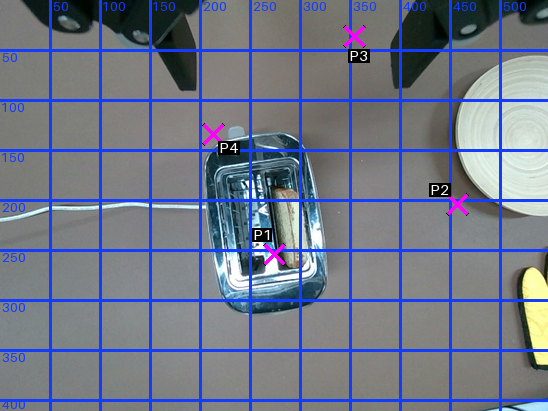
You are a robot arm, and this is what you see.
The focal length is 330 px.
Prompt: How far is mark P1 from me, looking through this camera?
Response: Approx. 443 millimeters.

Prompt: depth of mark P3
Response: Approx. 663 millimeters.

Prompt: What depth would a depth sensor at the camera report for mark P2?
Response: Approx. 638 millimeters.

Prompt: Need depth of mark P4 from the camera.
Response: Approx. 645 millimeters.

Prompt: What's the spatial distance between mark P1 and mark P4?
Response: Approx. 310 millimeters.

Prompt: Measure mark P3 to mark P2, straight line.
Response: Approx. 391 millimeters.

